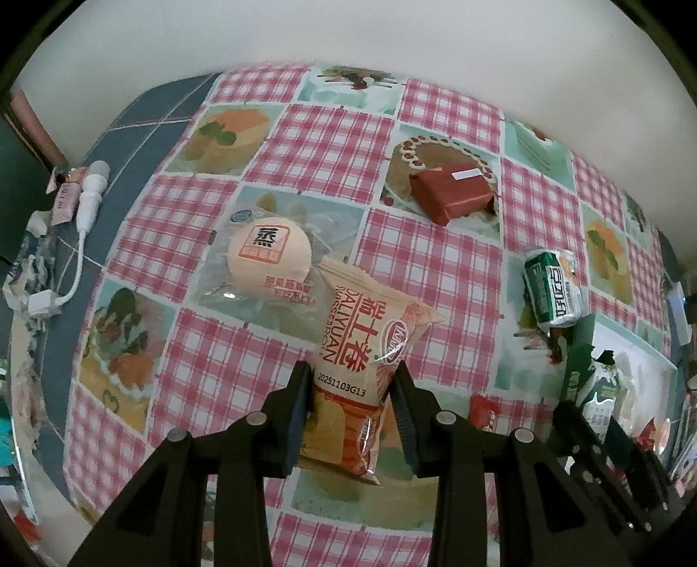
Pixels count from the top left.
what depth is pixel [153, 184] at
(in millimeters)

225 millimeters

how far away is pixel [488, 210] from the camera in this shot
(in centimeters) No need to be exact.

22 centimeters

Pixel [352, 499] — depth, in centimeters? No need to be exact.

15 centimeters

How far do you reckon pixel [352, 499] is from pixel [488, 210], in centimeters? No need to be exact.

27 centimeters

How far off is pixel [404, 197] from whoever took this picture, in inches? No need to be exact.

9 inches

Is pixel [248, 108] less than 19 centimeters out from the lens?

nope

